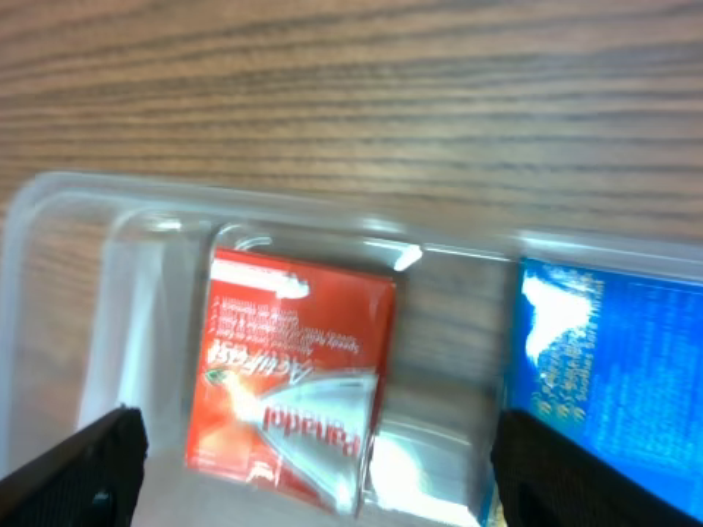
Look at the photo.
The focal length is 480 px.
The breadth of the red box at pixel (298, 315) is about 6.9 centimeters.
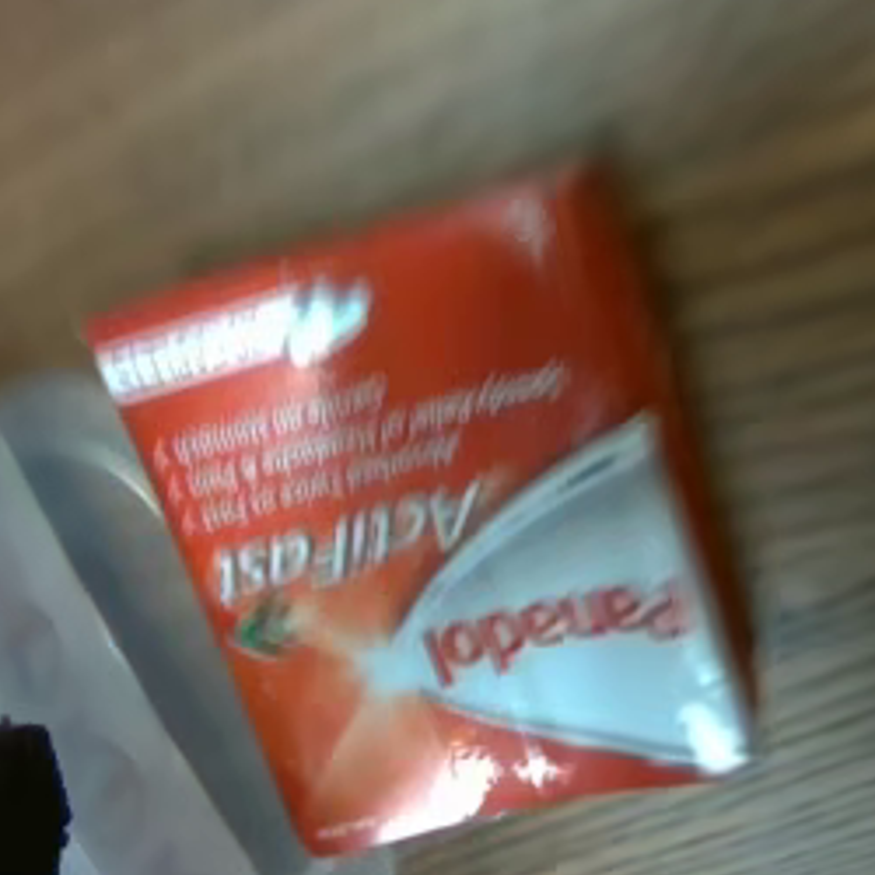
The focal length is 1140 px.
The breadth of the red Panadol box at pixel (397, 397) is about 6.7 centimeters.
